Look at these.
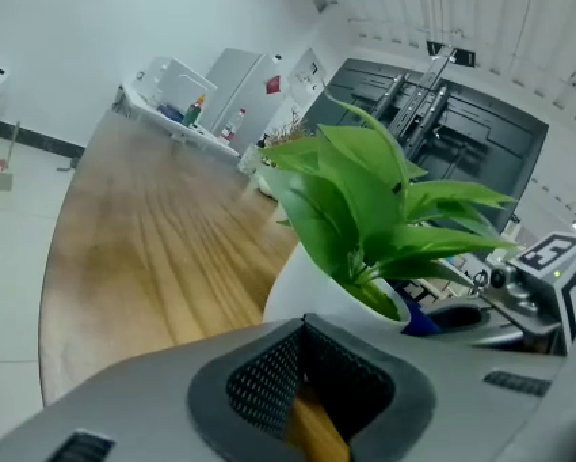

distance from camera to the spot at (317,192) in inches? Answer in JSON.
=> {"result_in": 4.7}
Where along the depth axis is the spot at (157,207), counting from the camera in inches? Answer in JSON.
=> {"result_in": 8.7}
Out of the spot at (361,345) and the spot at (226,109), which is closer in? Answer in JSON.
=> {"result": "spot at (361,345)"}
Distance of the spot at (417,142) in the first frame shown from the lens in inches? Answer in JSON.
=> {"result_in": 24.9}
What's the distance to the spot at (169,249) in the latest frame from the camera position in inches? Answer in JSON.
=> {"result_in": 6.9}
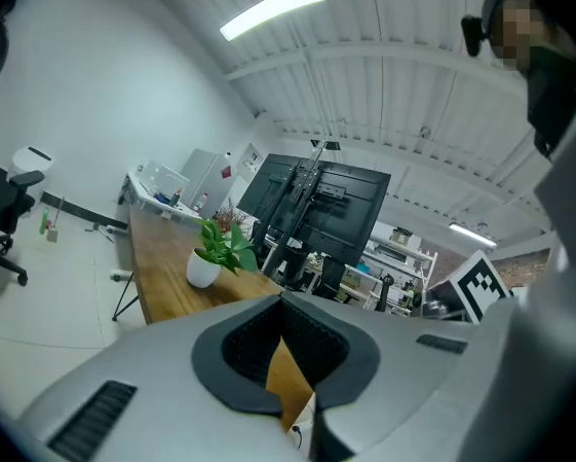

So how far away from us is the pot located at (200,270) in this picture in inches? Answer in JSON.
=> {"result_in": 13.8}
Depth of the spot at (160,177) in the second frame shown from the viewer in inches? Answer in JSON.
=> {"result_in": 37.0}
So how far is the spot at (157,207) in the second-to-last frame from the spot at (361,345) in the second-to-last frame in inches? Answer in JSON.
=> {"result_in": 9.6}
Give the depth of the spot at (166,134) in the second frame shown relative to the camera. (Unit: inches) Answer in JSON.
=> {"result_in": 54.1}
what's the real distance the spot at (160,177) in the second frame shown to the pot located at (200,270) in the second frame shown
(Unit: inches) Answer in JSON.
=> {"result_in": 43.0}
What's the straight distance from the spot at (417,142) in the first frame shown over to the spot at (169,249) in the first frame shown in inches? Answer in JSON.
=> {"result_in": 32.2}
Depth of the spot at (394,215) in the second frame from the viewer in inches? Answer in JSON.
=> {"result_in": 131.9}
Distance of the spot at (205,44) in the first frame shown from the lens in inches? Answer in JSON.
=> {"result_in": 50.9}
